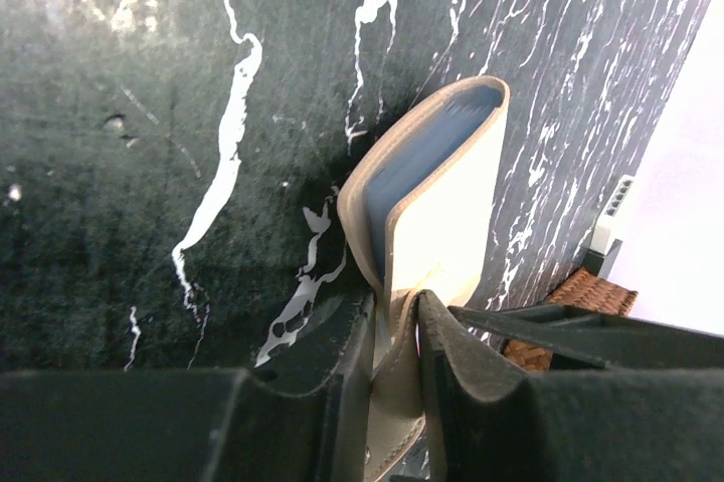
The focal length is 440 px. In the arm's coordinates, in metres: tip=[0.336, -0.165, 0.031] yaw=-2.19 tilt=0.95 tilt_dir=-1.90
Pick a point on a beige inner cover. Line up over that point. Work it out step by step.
Beige inner cover: at (437, 221)
Spot straight below the gripper: (357, 276)
Error right in the picture ≈ 0.008 m
Error up in the picture ≈ 0.032 m
Picture right, in the arm's axes = (cos(yaw), sin(yaw)) = (cos(-2.19), sin(-2.19)) = (-0.580, -0.814)
Picture up, in the arm's axes = (-sin(yaw), cos(yaw)) = (0.814, -0.580)
Move = error right · picture right + error up · picture up = 0.008 · (-0.580, -0.814) + 0.032 · (0.814, -0.580) = (0.021, -0.025) m
Target = tip + move = (0.336, -0.165) + (0.021, -0.025) = (0.357, -0.190) m
Length of the move = √(0.021² + (-0.025)²) = 0.033 m
Lined up to begin with (within 0.02 m)? 0.033 ≥ 0.02, so no
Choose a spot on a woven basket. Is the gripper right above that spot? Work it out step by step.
Woven basket: at (586, 291)
Spot straight below the gripper: (357, 276)
Error right in the picture ≈ 0.351 m
Error up in the picture ≈ -0.250 m
Picture right, in the arm's axes = (cos(yaw), sin(yaw)) = (cos(-2.19), sin(-2.19)) = (-0.580, -0.814)
Picture up, in the arm's axes = (-sin(yaw), cos(yaw)) = (0.814, -0.580)
Move = error right · picture right + error up · picture up = 0.351 · (-0.580, -0.814) + (-0.250) · (0.814, -0.580) = (-0.407, -0.141) m
Target = tip + move = (0.336, -0.165) + (-0.407, -0.141) = (-0.071, -0.306) m
Length of the move = √((-0.407)² + (-0.141)²) = 0.431 m
Lined up (within 0.02 m)? 0.431 ≥ 0.02, so no
